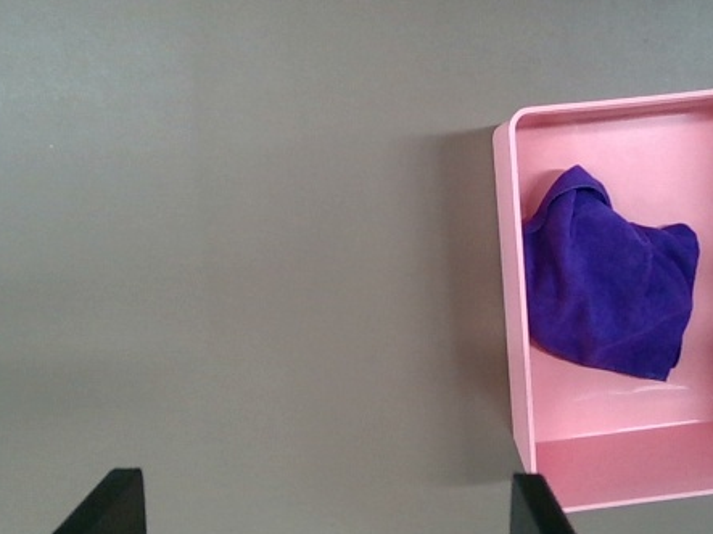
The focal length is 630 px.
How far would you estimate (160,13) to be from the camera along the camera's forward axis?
522mm

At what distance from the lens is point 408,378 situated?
1.918ft

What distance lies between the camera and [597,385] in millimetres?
585

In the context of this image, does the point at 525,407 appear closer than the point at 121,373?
Yes

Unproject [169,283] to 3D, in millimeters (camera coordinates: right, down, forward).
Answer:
(-168, 15, 566)

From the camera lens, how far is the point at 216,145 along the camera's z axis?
1.781 feet

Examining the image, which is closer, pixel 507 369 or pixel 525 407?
pixel 525 407

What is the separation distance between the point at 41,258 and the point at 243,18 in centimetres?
27.7

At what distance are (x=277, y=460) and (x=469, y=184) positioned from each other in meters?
0.317

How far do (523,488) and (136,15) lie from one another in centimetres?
51.5

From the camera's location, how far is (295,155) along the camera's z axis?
54.5cm

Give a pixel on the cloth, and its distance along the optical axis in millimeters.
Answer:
(605, 295), 532 millimeters

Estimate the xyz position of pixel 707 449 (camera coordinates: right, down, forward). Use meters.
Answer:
(0.317, 0.165, 0.551)

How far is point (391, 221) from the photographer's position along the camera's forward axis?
0.556m

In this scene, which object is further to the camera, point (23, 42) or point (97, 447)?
point (97, 447)

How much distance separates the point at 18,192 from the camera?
0.551 metres

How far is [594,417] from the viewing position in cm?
59.1

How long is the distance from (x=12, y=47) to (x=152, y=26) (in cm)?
12.0
